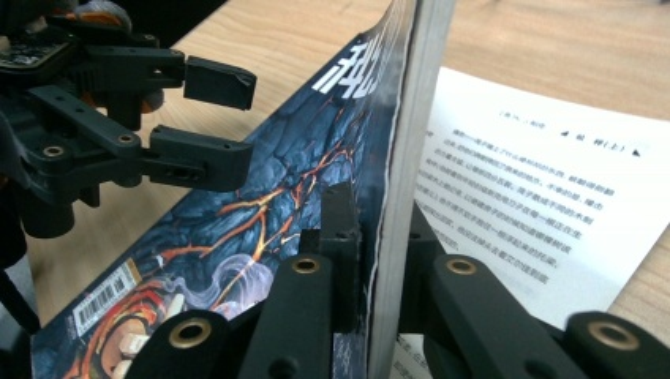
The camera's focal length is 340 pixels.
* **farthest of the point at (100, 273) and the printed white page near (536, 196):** point at (100, 273)
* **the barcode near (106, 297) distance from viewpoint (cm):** 18
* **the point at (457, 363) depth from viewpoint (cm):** 6
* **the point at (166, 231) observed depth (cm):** 19
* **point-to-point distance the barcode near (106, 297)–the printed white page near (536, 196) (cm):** 21
